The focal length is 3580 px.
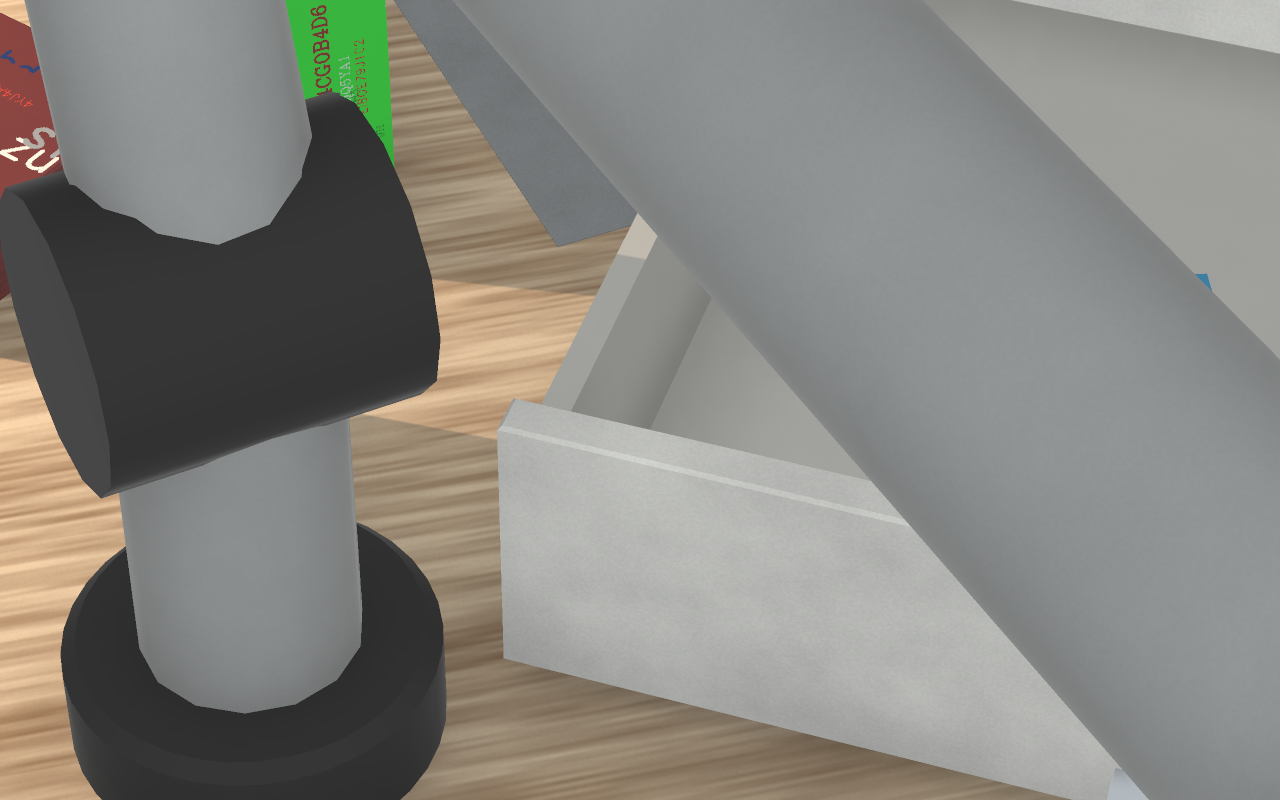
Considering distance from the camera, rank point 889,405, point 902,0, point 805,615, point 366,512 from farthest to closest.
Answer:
point 366,512 → point 805,615 → point 902,0 → point 889,405

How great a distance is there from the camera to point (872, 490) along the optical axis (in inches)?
33.94

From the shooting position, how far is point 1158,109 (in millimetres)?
1100

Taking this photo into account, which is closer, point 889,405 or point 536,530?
point 889,405

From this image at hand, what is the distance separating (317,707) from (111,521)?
0.404 feet

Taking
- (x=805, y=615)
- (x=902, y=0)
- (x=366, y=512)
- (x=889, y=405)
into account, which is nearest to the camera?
(x=889, y=405)

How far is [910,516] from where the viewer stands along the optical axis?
0.527 metres

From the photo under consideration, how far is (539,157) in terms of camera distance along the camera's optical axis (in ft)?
3.598

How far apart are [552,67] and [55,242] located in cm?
24.2

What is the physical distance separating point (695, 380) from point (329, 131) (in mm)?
222

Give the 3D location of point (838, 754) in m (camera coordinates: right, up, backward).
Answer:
(0.051, -0.091, -0.924)

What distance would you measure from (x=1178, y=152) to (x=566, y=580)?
0.282m

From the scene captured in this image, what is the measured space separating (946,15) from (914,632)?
313mm

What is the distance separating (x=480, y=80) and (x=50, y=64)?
348mm

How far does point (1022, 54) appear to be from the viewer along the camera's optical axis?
1.120 meters

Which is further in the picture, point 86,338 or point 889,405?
point 86,338

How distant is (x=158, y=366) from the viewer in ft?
2.583

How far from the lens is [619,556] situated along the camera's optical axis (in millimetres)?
894

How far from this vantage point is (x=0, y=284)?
1.044 m

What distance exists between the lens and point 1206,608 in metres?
0.480

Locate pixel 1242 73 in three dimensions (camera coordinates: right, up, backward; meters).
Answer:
(0.187, 0.102, -1.113)

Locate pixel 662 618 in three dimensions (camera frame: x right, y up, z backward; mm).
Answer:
(6, -55, -905)
